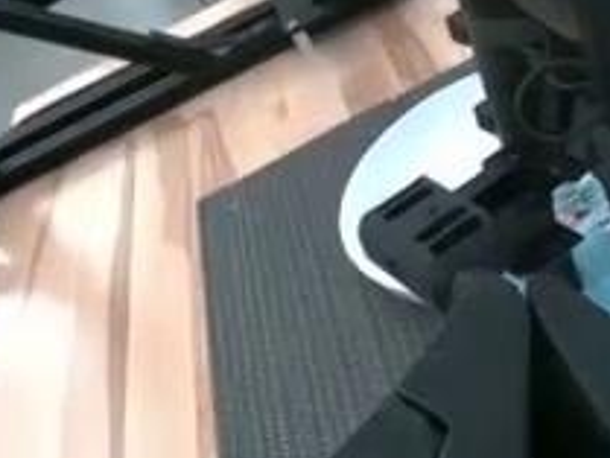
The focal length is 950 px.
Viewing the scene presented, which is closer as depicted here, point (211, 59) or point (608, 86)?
point (608, 86)

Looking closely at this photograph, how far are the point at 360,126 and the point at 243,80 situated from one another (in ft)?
0.583

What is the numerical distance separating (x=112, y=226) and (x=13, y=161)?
18.0cm

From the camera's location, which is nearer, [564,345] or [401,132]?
[564,345]

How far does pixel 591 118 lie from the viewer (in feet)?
1.053

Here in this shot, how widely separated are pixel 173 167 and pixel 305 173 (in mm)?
137

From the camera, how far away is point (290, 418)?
495 mm

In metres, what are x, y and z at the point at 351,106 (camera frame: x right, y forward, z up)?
(0.035, 0.690, 0.090)

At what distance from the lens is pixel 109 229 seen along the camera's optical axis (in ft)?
2.383

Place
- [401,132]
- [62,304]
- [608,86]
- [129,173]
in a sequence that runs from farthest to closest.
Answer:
1. [129,173]
2. [62,304]
3. [401,132]
4. [608,86]

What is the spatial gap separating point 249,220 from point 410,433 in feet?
1.898

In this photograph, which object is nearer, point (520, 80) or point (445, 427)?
point (445, 427)

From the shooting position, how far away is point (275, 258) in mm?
600

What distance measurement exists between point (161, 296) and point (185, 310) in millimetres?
29

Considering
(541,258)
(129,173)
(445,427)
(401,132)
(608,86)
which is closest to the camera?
(445,427)

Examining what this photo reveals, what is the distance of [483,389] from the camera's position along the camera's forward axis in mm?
77

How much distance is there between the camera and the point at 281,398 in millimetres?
509

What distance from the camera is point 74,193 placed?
2.610ft

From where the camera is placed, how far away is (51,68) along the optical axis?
118.56 inches

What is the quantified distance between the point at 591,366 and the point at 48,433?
1.777ft

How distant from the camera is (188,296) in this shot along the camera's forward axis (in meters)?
0.616

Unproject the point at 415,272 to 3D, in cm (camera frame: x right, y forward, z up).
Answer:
(4.0, 33.5, -1.5)

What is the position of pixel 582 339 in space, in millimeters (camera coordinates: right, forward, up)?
(26, 86, -10)
